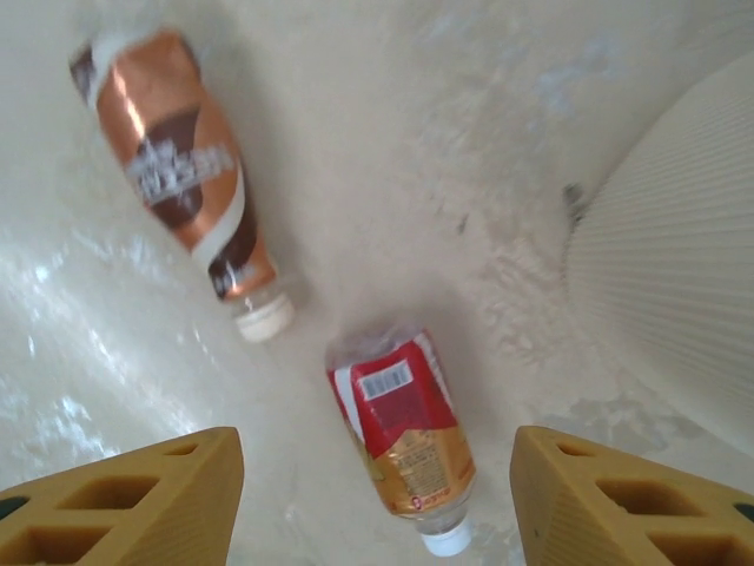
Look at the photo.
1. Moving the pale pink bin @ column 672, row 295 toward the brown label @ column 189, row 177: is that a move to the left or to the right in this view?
left
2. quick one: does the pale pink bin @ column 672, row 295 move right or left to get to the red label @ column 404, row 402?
left
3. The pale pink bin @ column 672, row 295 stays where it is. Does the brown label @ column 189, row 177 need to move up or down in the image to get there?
down
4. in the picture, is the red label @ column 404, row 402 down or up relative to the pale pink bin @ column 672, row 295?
down
